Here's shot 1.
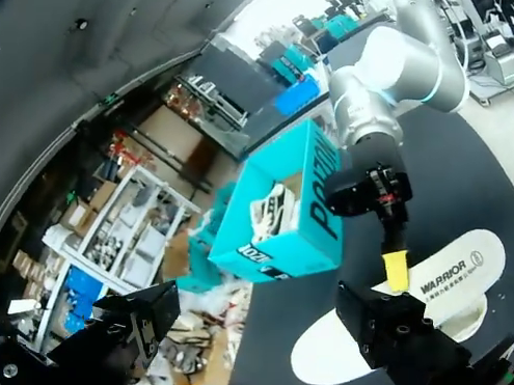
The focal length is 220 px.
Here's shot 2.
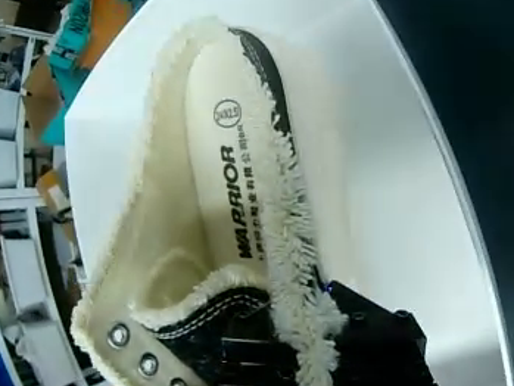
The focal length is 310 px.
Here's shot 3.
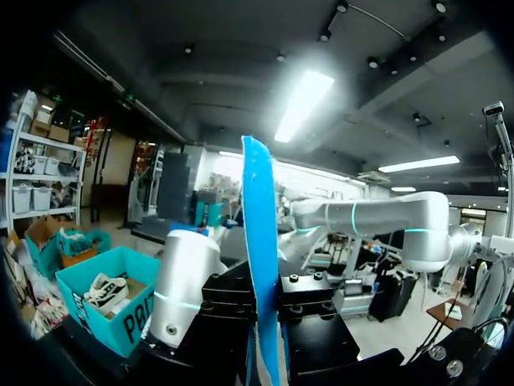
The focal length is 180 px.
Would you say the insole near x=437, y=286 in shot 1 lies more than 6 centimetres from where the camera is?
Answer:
yep
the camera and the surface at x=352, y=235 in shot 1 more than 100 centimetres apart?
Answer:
nope
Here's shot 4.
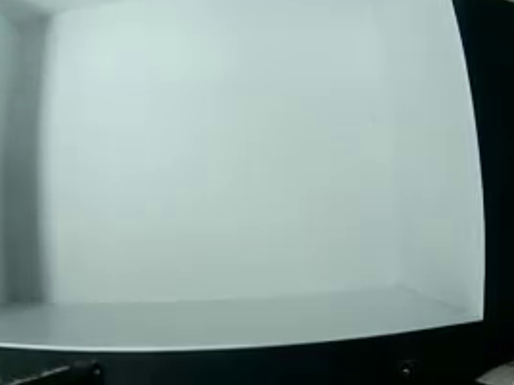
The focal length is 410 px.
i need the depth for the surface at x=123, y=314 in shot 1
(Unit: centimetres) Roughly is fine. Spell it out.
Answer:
six centimetres
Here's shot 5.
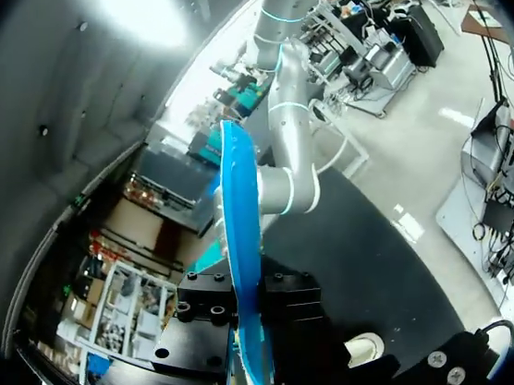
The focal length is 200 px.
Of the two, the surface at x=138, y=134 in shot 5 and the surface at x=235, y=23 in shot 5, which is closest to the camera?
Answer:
the surface at x=235, y=23 in shot 5
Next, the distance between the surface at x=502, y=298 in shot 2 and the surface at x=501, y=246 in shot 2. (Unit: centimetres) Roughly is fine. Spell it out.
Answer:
four centimetres
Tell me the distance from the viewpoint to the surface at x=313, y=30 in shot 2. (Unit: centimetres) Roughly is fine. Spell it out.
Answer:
twenty-six centimetres
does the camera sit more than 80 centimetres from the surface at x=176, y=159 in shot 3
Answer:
yep
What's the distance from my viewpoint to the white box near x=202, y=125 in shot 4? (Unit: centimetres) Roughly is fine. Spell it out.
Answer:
thirty-five centimetres
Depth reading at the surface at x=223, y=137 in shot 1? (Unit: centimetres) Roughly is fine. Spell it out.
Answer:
four hundred two centimetres
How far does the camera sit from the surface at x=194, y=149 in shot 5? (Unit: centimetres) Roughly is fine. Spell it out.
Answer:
one hundred eighty-four centimetres
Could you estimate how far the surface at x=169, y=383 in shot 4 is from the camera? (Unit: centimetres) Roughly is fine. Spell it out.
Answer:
thirty-three centimetres
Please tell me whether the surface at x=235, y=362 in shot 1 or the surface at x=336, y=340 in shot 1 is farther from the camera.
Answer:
the surface at x=235, y=362 in shot 1
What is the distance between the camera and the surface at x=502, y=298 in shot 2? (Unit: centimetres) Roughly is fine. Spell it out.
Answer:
seventeen centimetres
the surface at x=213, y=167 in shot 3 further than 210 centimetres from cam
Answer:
yep
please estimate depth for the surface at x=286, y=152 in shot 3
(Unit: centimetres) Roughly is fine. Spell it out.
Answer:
four hundred thirty-four centimetres
